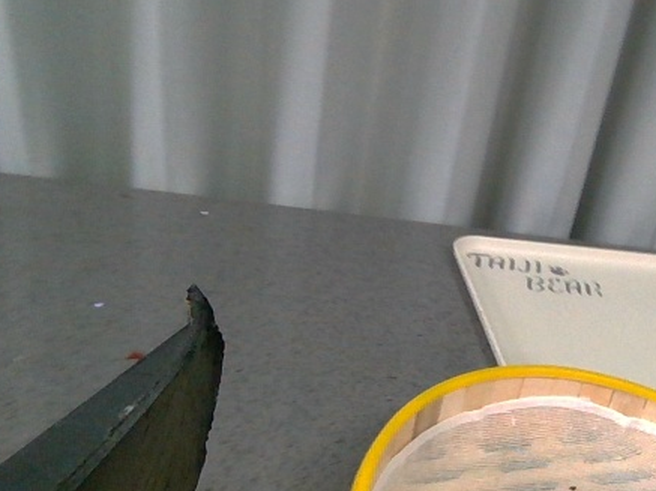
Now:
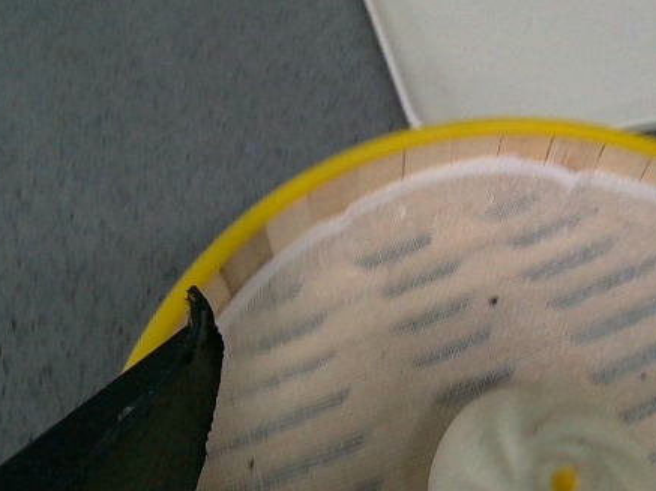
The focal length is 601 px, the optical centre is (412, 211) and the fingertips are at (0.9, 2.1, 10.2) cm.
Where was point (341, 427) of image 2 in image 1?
out of view
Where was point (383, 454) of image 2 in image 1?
out of view
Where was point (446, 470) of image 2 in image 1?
out of view
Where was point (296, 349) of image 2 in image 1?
[443, 486]
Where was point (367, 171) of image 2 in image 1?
[499, 386]
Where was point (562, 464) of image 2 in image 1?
out of view
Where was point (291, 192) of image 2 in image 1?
[456, 384]
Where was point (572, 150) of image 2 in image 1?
[626, 401]
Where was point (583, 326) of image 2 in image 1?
out of view
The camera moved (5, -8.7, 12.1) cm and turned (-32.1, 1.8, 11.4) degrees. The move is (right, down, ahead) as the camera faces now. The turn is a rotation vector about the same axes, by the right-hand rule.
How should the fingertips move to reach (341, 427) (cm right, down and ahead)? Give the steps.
Same point in image 1: out of view, so can't triangulate
Depth by eye ≈ 17.3 cm
Right of the camera = (x - centre x) * depth / focal length = (341 - 412) * 17.3 / 601 = -2.0 cm
Down from the camera = (y - centre y) * depth / focal length = (427 - 211) * 17.3 / 601 = 6.2 cm
From the fingertips = (right, down, depth) - fingertips = (-2.0, 6.2, 17.3) - (0.9, 2.1, 10.2) = (-2.9, 4.1, 7.1) cm
Between the fingers? no
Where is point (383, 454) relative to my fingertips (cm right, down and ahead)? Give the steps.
Same point in image 1: out of view, so can't triangulate
Depth by eye ≈ 16.9 cm
Right of the camera = (x - centre x) * depth / focal length = (383 - 412) * 16.9 / 601 = -0.8 cm
Down from the camera = (y - centre y) * depth / focal length = (454 - 211) * 16.9 / 601 = 6.8 cm
From the fingertips = (right, down, depth) - fingertips = (-0.8, 6.8, 16.9) - (0.9, 2.1, 10.2) = (-1.7, 4.7, 6.7) cm
Between the fingers? no
